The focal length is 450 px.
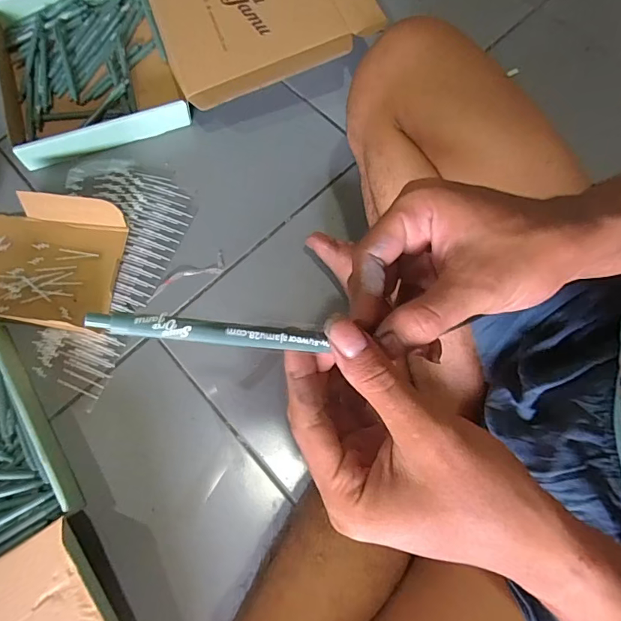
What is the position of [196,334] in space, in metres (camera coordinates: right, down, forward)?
(-0.050, 0.010, 0.193)

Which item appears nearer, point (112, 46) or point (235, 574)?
point (235, 574)

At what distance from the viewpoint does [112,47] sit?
25.79 inches

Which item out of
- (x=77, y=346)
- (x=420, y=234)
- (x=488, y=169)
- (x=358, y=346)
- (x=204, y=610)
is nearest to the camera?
(x=358, y=346)

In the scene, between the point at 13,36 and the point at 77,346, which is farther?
the point at 13,36

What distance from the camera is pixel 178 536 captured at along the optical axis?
519mm

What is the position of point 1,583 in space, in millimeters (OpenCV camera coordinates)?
(-313, 275, 440)

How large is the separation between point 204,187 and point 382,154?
0.305 m

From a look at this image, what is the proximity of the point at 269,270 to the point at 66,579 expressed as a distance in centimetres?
41.4

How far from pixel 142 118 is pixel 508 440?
0.589 m

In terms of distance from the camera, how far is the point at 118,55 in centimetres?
64.9

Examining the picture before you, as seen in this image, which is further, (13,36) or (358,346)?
(13,36)

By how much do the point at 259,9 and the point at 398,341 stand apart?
0.626 meters

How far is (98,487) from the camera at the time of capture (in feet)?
1.691

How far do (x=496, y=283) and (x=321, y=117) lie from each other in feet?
1.783

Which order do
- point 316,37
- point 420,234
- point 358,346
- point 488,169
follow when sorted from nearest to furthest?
point 358,346 → point 420,234 → point 488,169 → point 316,37

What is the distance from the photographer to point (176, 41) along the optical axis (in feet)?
2.125

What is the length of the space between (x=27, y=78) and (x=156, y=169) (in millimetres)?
265

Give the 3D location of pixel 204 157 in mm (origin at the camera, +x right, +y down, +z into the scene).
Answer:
(-160, -231, 647)

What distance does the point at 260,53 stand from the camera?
61.9 centimetres

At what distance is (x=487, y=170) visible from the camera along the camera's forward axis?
0.439 meters

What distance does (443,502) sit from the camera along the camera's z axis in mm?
201

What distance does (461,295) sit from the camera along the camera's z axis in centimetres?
22.1
